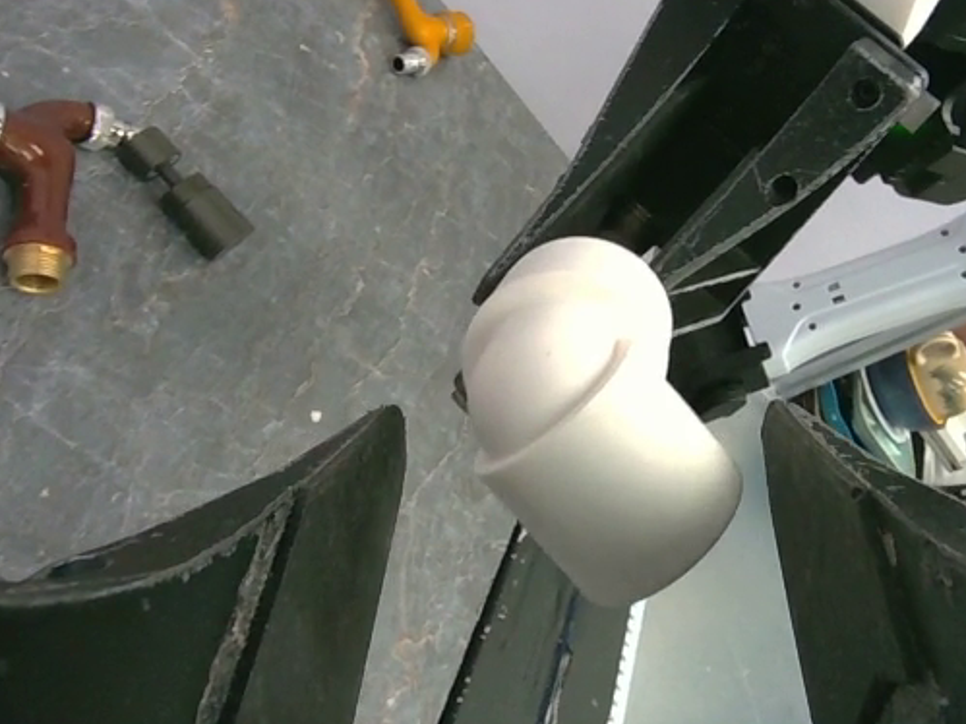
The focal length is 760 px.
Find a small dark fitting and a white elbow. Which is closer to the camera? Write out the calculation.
Small dark fitting: at (184, 200), depth ≈ 39.1 cm
White elbow: at (591, 415), depth ≈ 11.0 cm
Comparison: 11.0 < 39.1
Closer: white elbow
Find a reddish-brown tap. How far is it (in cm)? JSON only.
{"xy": [30, 190], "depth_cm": 33.2}
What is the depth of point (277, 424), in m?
0.40
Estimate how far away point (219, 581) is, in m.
0.07
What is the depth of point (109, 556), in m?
0.08
